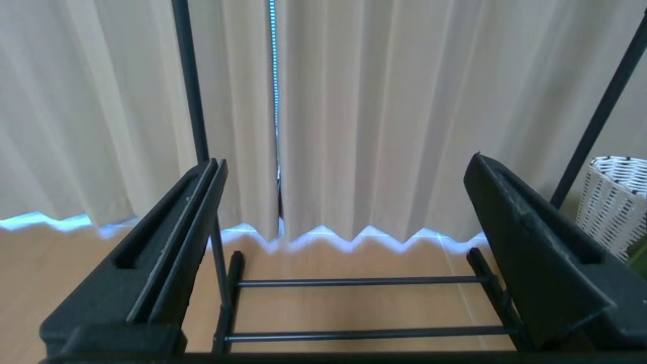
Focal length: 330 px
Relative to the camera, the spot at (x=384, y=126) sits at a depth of eighty-eight centimetres.
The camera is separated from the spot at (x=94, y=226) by one hundred eleven centimetres.
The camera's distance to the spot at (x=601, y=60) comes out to seventy-three centimetres.
